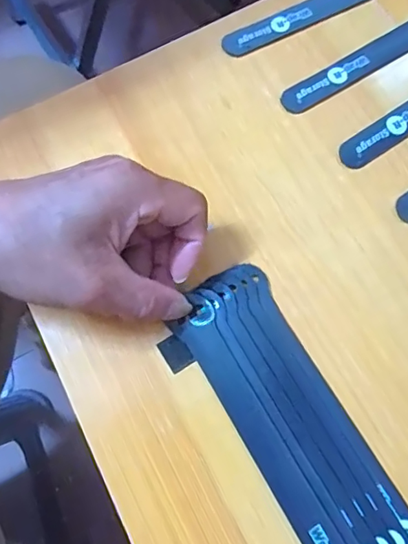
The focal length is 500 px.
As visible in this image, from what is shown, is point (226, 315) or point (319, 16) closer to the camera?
point (226, 315)

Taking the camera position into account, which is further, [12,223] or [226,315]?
[226,315]

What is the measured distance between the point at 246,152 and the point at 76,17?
2.803ft

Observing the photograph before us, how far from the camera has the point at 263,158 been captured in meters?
0.311

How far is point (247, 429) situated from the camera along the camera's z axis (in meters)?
0.273

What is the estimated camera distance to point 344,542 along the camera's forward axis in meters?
0.251

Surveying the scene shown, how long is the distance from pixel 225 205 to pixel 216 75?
0.312 feet

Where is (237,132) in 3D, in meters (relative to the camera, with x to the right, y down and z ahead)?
(0.022, -0.091, 0.315)

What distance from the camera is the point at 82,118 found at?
33.0 centimetres

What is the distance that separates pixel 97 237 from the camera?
234 millimetres

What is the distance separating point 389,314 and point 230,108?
0.162m

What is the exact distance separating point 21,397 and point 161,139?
55.2 cm

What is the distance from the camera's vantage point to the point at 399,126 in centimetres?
31.0

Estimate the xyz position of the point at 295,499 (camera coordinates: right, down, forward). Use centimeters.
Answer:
(4.7, 11.4, 26.0)

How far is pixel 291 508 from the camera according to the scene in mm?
259

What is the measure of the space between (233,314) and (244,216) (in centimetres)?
6.1

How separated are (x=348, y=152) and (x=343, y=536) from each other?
214mm

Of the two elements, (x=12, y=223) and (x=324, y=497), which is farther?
(x=324, y=497)

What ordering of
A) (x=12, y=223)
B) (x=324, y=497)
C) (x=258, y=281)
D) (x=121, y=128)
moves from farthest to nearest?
(x=121, y=128) → (x=258, y=281) → (x=324, y=497) → (x=12, y=223)

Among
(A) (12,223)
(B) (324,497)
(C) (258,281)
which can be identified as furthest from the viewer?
(C) (258,281)

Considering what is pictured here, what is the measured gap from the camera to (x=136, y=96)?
32.9cm

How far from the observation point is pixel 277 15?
1.104 ft

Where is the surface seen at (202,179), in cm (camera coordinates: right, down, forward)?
(-0.1, -5.8, 30.9)
